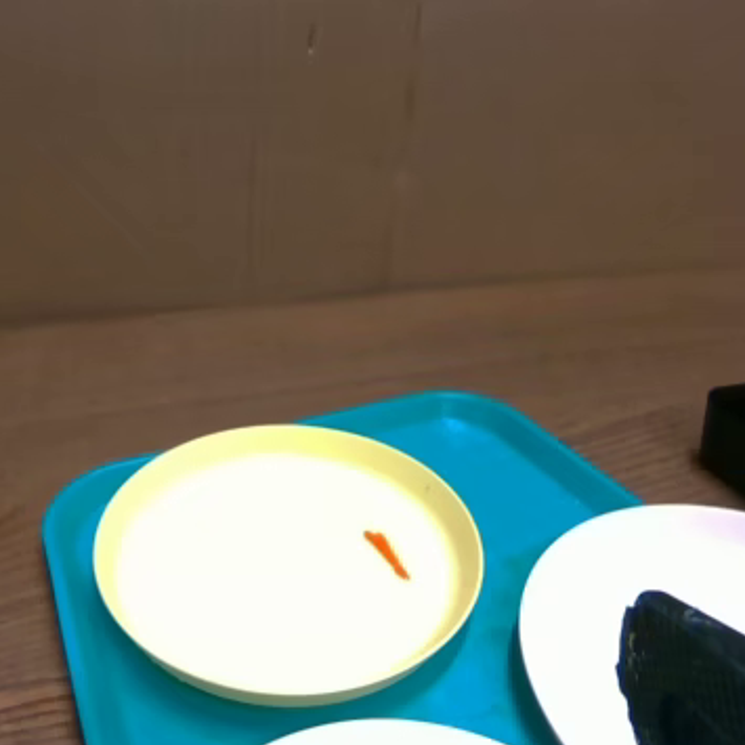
Q1. How far does the camera sit from the yellow plate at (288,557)?
A1. Looking through the camera, the yellow plate is about 342 mm away.

